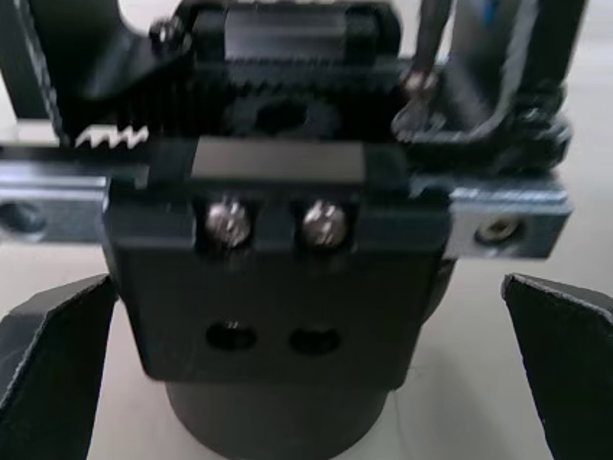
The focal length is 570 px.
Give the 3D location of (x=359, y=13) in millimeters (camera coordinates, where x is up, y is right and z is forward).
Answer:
(34, 8, 91)

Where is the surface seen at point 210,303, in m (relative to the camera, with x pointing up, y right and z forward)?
(-0.008, -0.011, 0.063)

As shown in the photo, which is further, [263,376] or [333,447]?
[333,447]

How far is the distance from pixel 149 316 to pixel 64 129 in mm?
25

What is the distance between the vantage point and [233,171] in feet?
0.20

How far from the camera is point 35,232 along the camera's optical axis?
6.8 cm

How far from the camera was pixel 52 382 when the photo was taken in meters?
0.07

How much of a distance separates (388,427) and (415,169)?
6.3 centimetres

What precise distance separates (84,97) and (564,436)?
8.1 cm

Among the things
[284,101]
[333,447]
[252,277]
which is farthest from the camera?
[333,447]

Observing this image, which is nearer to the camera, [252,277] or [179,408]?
[252,277]

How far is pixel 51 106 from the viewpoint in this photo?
0.07m

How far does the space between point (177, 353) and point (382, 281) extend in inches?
1.05

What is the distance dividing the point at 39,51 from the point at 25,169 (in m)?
0.01

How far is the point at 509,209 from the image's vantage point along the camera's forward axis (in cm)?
6.7

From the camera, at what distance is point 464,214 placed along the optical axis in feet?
0.22

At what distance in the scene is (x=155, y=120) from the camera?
0.08 m

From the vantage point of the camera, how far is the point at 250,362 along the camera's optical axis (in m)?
0.07

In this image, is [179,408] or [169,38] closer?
[169,38]

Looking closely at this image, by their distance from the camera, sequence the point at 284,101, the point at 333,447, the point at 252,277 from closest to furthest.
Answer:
the point at 252,277
the point at 284,101
the point at 333,447

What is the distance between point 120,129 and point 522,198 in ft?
0.18

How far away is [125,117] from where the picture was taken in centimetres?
8.0

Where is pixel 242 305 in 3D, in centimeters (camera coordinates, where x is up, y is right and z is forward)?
(-0.9, -0.7, 6.3)
